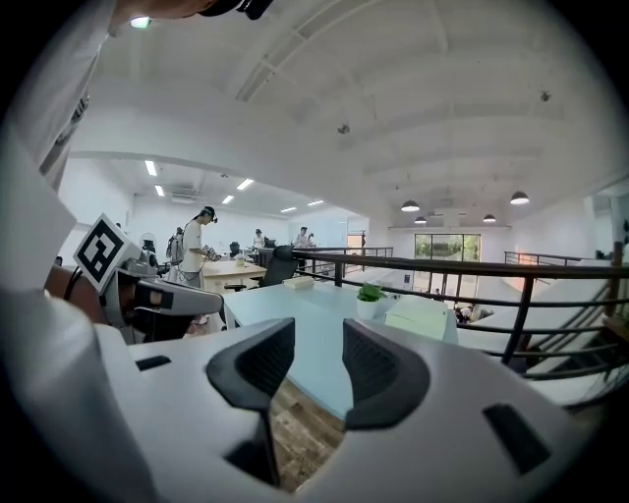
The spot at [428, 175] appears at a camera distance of 3.82 meters.
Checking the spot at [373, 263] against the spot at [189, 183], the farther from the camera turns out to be the spot at [189, 183].
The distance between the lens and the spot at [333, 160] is 3.43 meters.
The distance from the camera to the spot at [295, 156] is 2.61 meters.
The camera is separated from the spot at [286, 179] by 2.55 meters.
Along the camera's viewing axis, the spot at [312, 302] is 0.85 meters out.
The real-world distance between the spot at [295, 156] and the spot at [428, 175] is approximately 4.19 meters.
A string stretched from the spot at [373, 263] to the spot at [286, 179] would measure 2.27 meters.
